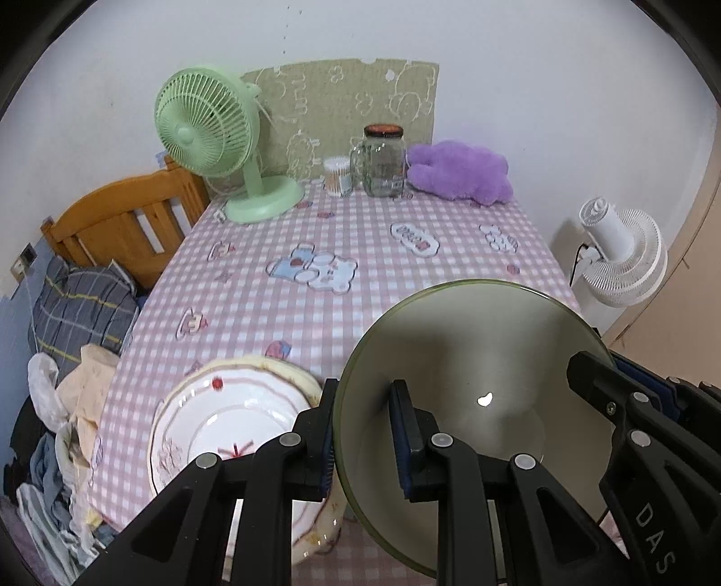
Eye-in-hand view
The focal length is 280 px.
How far into the scene is the spot at 319,353, counting from the camera?
[a] 15.1 cm
[b] 31.2 cm
=> [b] 31.2 cm
Need depth of the spot at 295,481 from the camera.
[a] 14.0 cm
[b] 6.5 cm
=> [b] 6.5 cm
Which one is more distant from the lens: the spot at 392,498 or the spot at 262,232?
[a] the spot at 392,498
[b] the spot at 262,232
=> [b] the spot at 262,232
What's the range from the camera to the spot at 132,247?
[a] 287.8 cm
[b] 69.0 cm
[c] 140.9 cm
=> [b] 69.0 cm
Looking at this photo, what's the depth of the spot at 204,363?
[a] 123.7 cm
[b] 30.2 cm
[c] 61.1 cm
[d] 250.3 cm
=> [b] 30.2 cm
